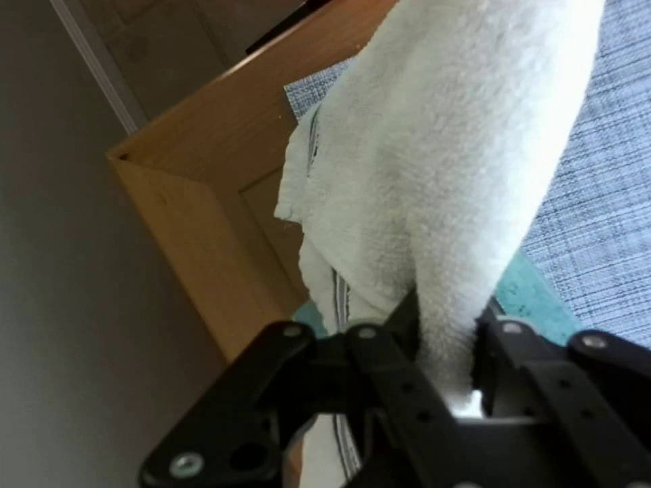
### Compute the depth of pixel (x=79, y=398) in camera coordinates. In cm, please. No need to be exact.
58cm

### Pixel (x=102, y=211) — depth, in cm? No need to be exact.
82cm

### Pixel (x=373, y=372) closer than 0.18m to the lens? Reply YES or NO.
YES

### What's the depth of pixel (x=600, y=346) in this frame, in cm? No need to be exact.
11cm

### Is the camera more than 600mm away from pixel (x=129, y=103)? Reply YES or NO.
YES

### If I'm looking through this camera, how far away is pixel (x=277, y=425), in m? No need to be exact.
0.09m

